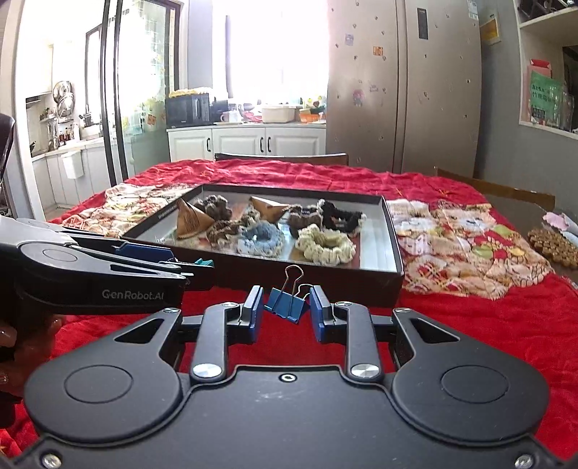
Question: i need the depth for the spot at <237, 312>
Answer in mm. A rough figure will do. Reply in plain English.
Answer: Depth: 96 mm.

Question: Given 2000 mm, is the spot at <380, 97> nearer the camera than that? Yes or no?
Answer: yes

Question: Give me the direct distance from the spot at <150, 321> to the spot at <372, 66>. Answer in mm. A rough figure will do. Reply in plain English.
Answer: Roughly 1538 mm.

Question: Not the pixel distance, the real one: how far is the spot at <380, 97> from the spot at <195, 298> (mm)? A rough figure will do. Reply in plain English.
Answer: Close to 1423 mm.

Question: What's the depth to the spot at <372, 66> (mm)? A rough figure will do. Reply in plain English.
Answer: 1219 mm or so.

